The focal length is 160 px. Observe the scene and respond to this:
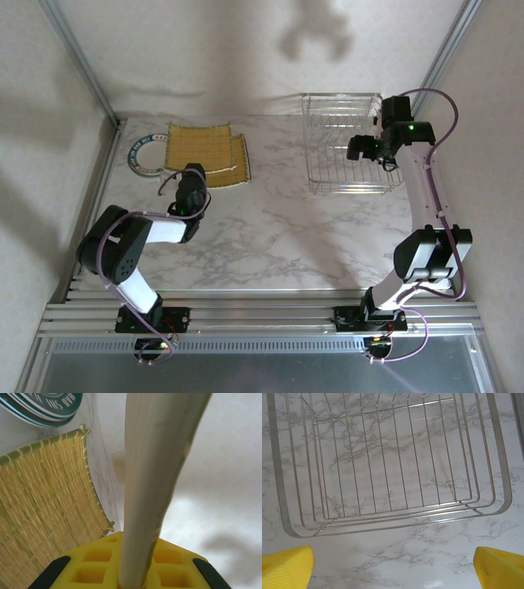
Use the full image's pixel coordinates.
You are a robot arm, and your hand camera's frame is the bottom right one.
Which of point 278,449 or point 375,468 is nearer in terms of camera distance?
point 278,449

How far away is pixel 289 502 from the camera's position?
339 mm

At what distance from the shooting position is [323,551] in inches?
12.96

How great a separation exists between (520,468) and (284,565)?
0.394 m

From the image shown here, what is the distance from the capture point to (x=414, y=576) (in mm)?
316

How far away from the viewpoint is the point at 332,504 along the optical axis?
1.093 feet

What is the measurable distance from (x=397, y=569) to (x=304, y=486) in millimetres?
257

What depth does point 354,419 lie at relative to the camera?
339 millimetres

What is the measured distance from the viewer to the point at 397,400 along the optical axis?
335mm

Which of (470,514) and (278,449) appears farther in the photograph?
(470,514)

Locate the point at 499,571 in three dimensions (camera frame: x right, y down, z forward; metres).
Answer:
(0.048, 0.036, 0.072)

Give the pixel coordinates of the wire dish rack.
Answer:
(278, 474)

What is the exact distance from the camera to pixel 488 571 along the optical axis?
80mm

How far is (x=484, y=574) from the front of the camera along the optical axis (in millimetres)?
83

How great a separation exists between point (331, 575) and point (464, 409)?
17.06 inches

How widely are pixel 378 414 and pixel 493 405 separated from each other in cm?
20.9

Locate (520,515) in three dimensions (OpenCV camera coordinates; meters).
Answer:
(0.249, 0.044, 0.310)
